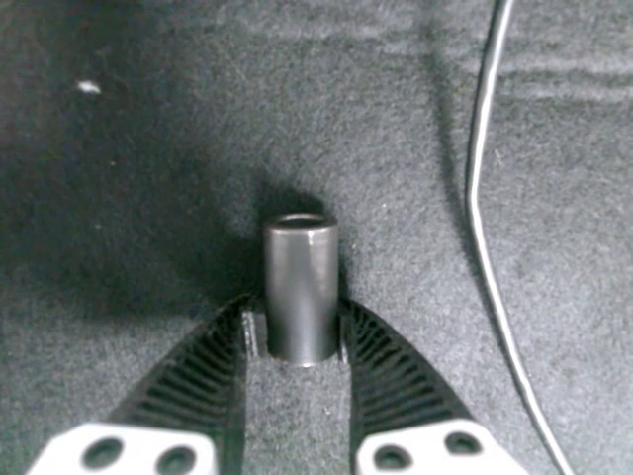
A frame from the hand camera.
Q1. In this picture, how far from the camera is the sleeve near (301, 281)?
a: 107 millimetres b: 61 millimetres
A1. a

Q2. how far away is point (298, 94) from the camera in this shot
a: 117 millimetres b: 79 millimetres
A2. a

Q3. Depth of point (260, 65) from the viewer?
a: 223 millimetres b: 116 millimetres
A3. b

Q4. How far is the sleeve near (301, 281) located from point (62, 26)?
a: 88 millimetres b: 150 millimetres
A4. a

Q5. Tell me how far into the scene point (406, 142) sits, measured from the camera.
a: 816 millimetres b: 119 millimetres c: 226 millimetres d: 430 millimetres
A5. b

